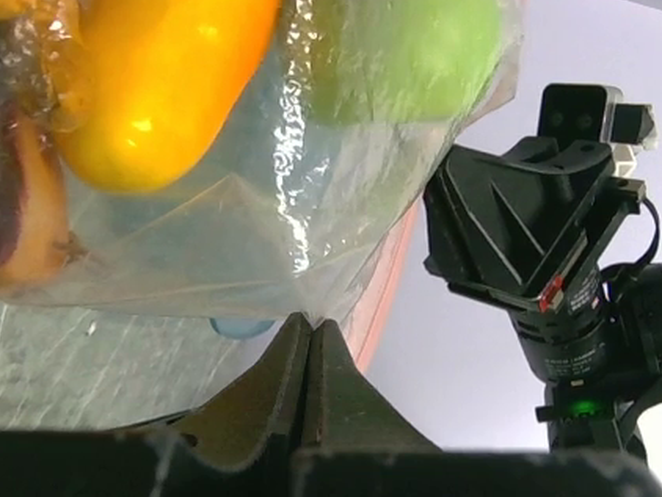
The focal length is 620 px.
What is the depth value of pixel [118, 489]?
3.2cm.
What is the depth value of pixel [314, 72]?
15.4cm.
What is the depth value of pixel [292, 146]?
15.6cm.
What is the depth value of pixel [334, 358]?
11.3cm.
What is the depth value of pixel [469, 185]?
26.5cm.
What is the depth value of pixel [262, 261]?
15.8cm.
